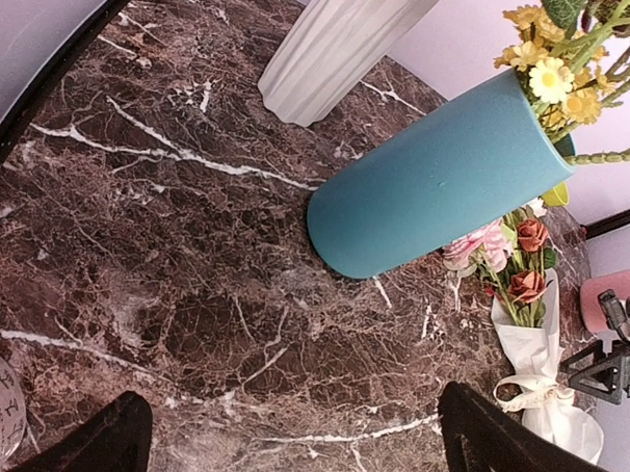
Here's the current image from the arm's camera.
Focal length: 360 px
Query: To centre the big green leaf at (561, 6) in the photo, should the camera be panned left or right?
[A] right
[B] left
Result: A
Query: For the pink bloom at (490, 237) and the big green leaf at (561, 6) to be equally far from the camera by moving only the pink bloom at (490, 237), should the pink bloom at (490, 237) go toward the camera or away from the camera?
[A] away from the camera
[B] toward the camera
Result: B
Query: If a cord tied at the lens exactly reached the big green leaf at (561, 6), would it be too short for the pink bloom at (490, 237)?
[A] yes
[B] no
Result: A
